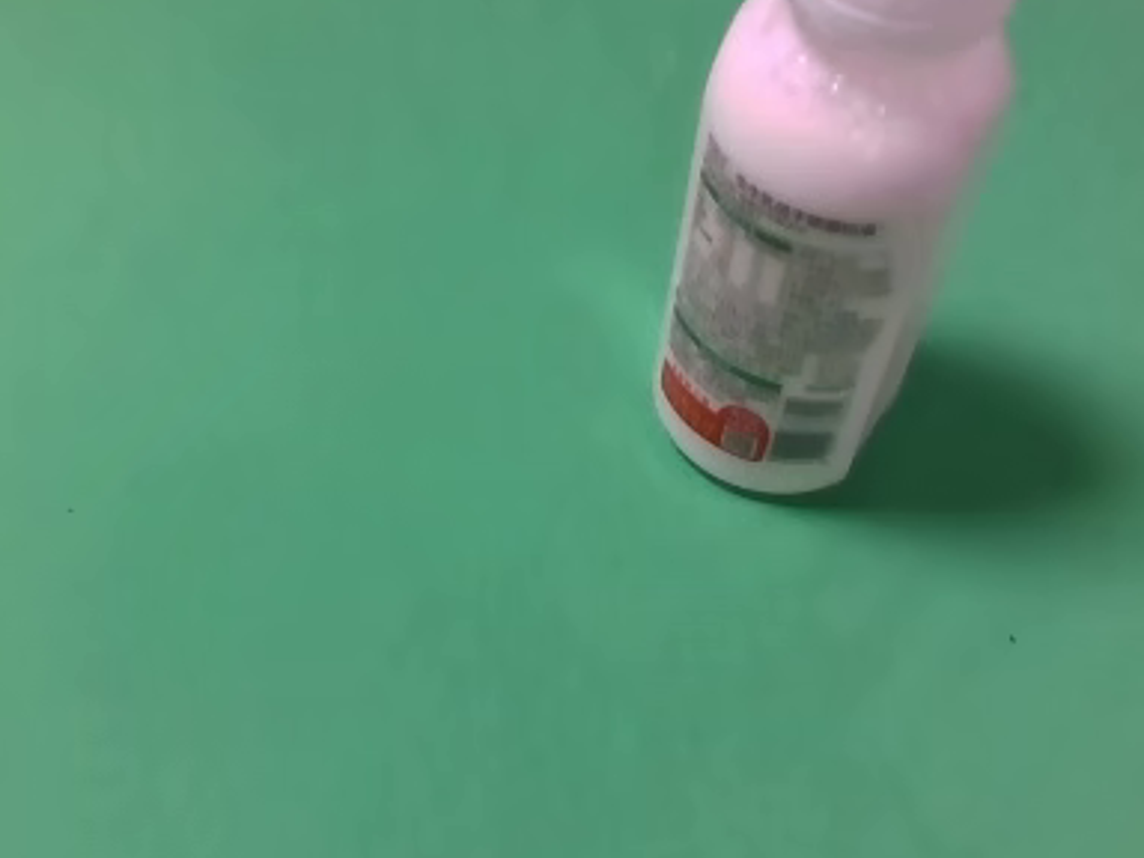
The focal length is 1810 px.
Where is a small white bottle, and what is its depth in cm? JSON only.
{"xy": [862, 70], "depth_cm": 28.7}
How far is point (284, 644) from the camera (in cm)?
36.6
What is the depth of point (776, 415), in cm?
35.9
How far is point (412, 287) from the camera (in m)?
0.425
